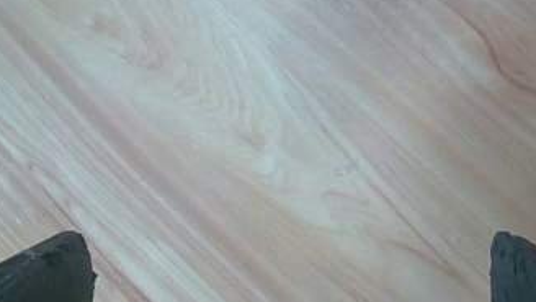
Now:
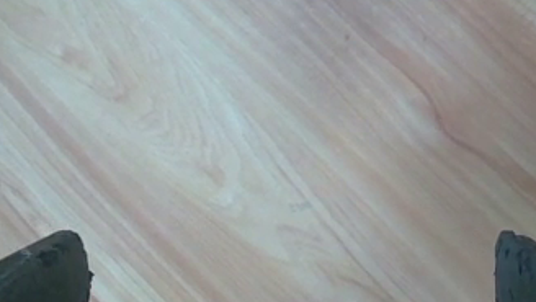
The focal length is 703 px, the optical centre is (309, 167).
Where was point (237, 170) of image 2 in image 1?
[278, 134]
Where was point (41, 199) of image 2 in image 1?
[74, 181]
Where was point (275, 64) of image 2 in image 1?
[316, 15]
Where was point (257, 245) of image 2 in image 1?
[301, 214]
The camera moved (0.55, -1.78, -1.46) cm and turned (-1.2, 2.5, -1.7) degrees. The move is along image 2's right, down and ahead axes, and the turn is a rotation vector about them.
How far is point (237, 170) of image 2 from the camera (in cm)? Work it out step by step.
Same point in image 1: (278, 134)
Lens distortion: small
Without the rotation = (278, 134) rotated by (1.2, -2.5, 1.7) degrees = (248, 118)
Disparity in y = 118 − 170 = -52 px
Pixels from centre = 118 − 167 = -49 px
Depth = (focal length × move down − pixels from centre × move ahead) / disparity = (703 × (-1.78) − (-49) × (-1.46)) / (-52) = (-1251.34 − 71.54) / (-52) = -1322.88 / (-52) = 25.4 cm
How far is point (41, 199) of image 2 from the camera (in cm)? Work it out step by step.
Same point in image 1: (74, 181)
Lens distortion: small
Without the rotation = (74, 181) rotated by (1.2, -2.5, 1.7) degrees = (39, 159)
Disparity in y = 159 − 199 = -40 px
Pixels from centre = 159 − 167 = -8 px
Depth = (focal length × move down − pixels from centre × move ahead) / disparity = (703 × (-1.78) − (-8) × (-1.46)) / (-40) = (-1251.34 − 11.68) / (-40) = -1263.02 / (-40) = 31.6 cm
